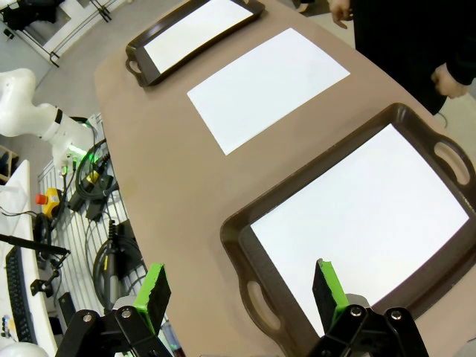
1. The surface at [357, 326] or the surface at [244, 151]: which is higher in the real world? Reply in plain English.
It's the surface at [357, 326].
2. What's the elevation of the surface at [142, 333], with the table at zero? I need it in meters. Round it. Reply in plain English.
It's 0.34 metres up.
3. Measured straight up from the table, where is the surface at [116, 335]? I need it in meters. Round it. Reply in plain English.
Its height is 0.34 metres.
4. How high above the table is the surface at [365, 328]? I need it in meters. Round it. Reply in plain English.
It's 0.31 metres up.
